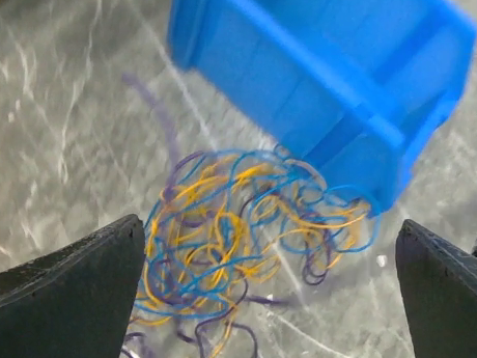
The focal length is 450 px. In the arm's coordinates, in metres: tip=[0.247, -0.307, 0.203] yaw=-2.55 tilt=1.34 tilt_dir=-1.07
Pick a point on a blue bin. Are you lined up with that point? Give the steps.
Blue bin: at (315, 26)
Spot straight below the gripper: (183, 307)
Error right in the image ≈ 0.098 m
Error up in the image ≈ 0.273 m
Image right, in the arm's axes = (cos(yaw), sin(yaw)) = (cos(-2.55), sin(-2.55)) = (-0.830, -0.558)
Image up, in the arm's axes = (-sin(yaw), cos(yaw)) = (0.558, -0.830)
Move = error right × image right + error up × image up = 0.098 × (-0.830, -0.558) + 0.273 × (0.558, -0.830) = (0.071, -0.281) m
Goal = tip + move = (0.247, -0.307) + (0.071, -0.281) = (0.318, -0.588) m
Distance to move = √(0.071² + (-0.281)²) = 0.290 m
Lined up (within 0.02 m)? 0.290 ≥ 0.02, so no
